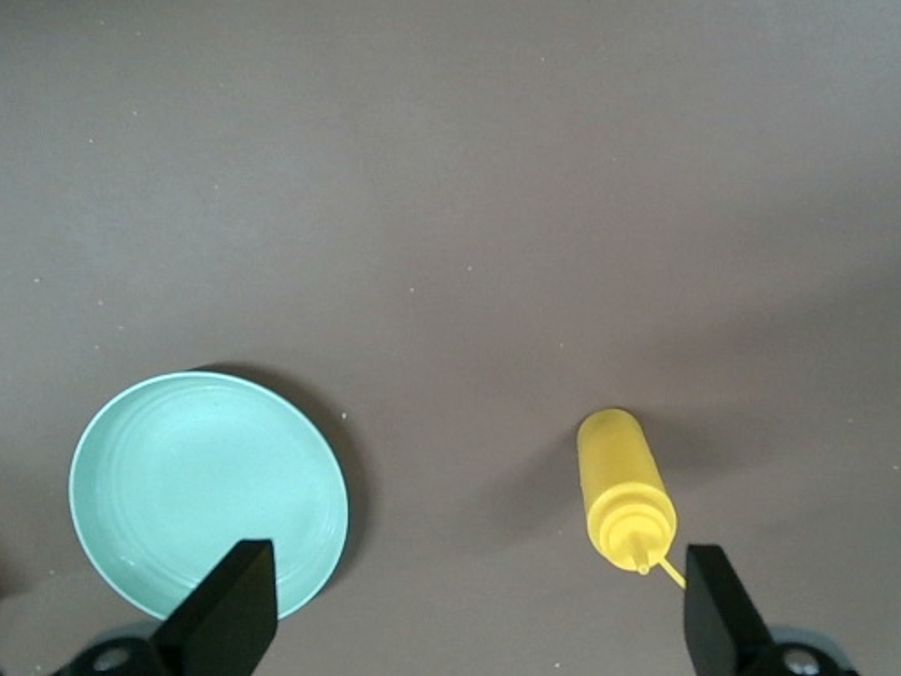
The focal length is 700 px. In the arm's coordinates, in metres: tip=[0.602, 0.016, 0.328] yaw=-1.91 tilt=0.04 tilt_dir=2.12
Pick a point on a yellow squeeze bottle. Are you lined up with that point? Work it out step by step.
Yellow squeeze bottle: pixel (629, 511)
Spot straight below the gripper: (524, 321)
Offset right in the image ~ 0.056 m
Offset up in the image ~ -0.076 m
Image right, in the arm's axes = (cos(yaw), sin(yaw)) = (cos(-1.91), sin(-1.91)) = (-0.333, -0.943)
Image up, in the arm's axes = (-sin(yaw), cos(yaw)) = (0.943, -0.333)
Move = offset right * image right + offset up * image up = 0.056 * (-0.333, -0.943) + (-0.076) * (0.943, -0.333) = (-0.090, -0.028) m
Goal = tip + move = (0.602, 0.016) + (-0.090, -0.028) = (0.512, -0.012) m
Length of the move = sqrt((-0.090)**2 + (-0.028)**2) = 0.094 m
Lined up (within 0.02 m)? 0.094 >= 0.02, so no
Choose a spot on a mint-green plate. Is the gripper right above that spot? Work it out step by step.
Mint-green plate: pixel (197, 464)
Spot straight below the gripper: (524, 321)
Offset right in the image ~ -0.241 m
Offset up in the image ~ -0.102 m
Image right, in the arm's axes = (cos(yaw), sin(yaw)) = (cos(-1.91), sin(-1.91)) = (-0.333, -0.943)
Image up, in the arm's axes = (-sin(yaw), cos(yaw)) = (0.943, -0.333)
Move = offset right * image right + offset up * image up = -0.241 * (-0.333, -0.943) + (-0.102) * (0.943, -0.333) = (-0.016, 0.261) m
Goal = tip + move = (0.602, 0.016) + (-0.016, 0.261) = (0.586, 0.277) m
Length of the move = sqrt((-0.016)**2 + 0.261**2) = 0.261 m
Lined up (within 0.02 m)? 0.261 >= 0.02, so no
